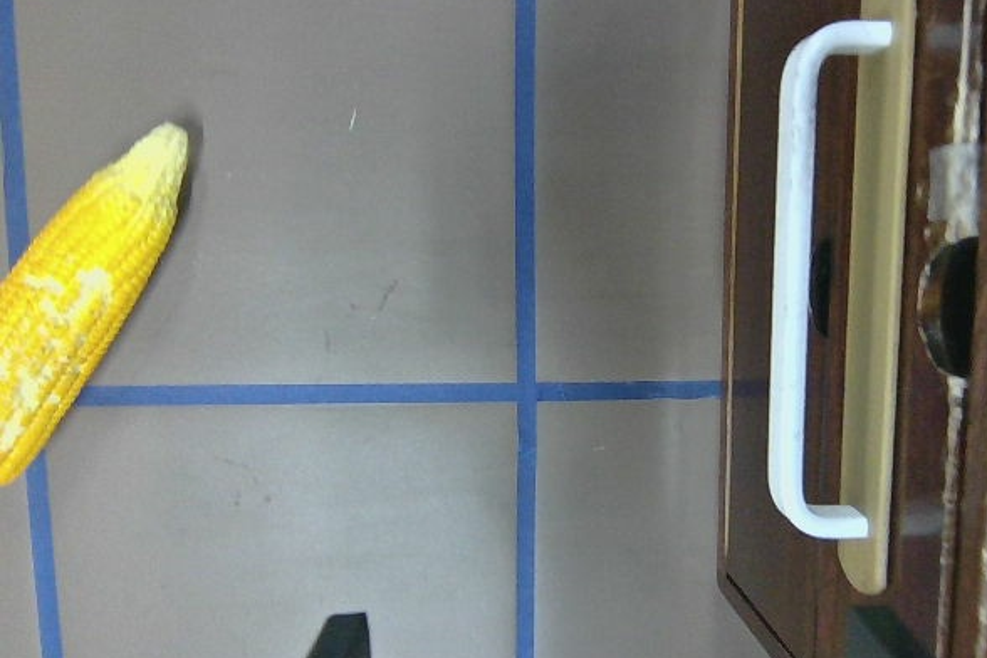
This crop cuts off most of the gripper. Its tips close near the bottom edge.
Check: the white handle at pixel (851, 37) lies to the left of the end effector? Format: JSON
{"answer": false}
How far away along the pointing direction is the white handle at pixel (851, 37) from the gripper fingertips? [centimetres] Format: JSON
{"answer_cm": 9.9}
